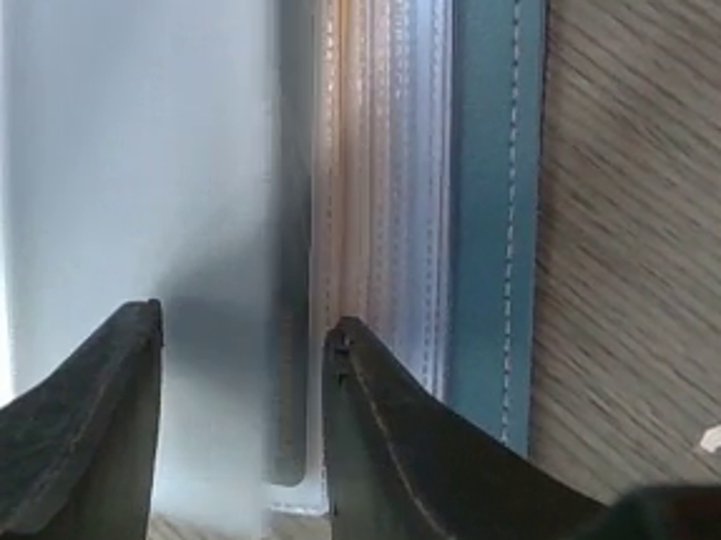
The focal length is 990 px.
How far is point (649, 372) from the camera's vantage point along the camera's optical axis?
153mm

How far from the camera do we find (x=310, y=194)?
151 millimetres

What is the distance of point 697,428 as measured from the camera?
0.500 feet

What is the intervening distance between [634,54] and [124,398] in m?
0.087

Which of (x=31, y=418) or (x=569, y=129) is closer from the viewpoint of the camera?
(x=31, y=418)

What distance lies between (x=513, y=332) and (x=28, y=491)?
3.60 inches

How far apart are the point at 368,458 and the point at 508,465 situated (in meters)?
0.012

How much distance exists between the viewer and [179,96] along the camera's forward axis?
0.492 feet

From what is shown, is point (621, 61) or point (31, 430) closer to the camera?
point (31, 430)

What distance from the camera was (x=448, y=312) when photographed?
15.5 centimetres

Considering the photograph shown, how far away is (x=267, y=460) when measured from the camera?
0.161m

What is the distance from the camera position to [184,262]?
0.156 metres

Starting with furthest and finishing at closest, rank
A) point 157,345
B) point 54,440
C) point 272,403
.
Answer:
point 272,403 > point 157,345 > point 54,440

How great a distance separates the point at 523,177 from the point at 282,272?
0.128 feet

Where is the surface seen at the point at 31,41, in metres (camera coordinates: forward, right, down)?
(0.157, -0.055, -0.038)

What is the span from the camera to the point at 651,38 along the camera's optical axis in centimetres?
14.3

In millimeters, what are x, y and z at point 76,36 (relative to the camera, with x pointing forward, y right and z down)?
(154, -46, -38)

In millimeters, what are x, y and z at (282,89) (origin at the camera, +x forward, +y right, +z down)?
(146, -12, -27)

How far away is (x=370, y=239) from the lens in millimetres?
152

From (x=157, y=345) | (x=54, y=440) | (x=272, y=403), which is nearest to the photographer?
(x=54, y=440)

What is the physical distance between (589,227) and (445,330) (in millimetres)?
27
